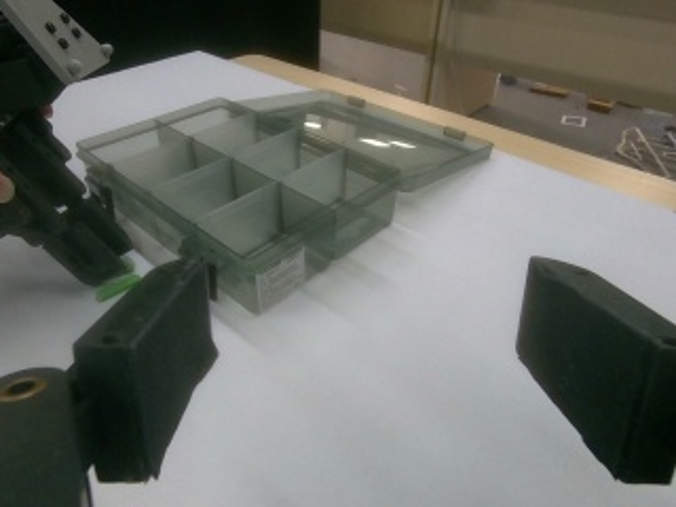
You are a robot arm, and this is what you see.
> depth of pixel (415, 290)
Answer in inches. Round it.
11 in
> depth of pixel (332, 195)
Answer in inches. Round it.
13 in
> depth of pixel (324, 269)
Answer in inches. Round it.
11 in
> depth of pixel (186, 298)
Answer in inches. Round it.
3 in
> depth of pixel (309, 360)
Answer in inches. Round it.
9 in
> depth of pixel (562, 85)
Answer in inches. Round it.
60 in
